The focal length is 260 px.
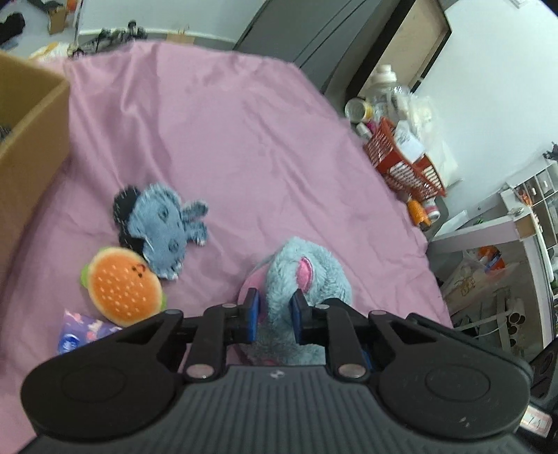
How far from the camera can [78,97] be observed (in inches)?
7.46

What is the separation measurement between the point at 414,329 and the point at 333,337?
0.030 metres

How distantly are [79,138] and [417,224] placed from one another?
22.10 inches

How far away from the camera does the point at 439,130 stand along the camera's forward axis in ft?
2.261

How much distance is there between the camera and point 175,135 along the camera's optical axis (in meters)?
0.242

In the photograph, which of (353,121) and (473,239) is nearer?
(473,239)

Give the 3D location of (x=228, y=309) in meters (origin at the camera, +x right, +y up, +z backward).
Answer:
(-0.019, -0.032, -0.102)

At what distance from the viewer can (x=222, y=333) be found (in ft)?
0.263

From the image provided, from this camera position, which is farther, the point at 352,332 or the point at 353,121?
the point at 353,121

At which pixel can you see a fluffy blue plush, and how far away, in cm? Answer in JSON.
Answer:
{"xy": [307, 275], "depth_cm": 15.2}

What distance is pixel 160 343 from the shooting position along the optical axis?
0.069 meters

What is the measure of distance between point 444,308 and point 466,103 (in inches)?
27.01

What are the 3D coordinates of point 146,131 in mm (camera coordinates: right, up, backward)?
(-126, 98, -216)

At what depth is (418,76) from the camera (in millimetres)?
670

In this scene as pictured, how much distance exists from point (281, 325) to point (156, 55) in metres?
0.371

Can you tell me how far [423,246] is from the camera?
46.8 cm

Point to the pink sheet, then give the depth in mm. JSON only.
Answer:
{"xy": [227, 139], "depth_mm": 277}

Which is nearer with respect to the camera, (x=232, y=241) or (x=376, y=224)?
(x=232, y=241)

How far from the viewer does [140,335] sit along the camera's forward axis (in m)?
0.077
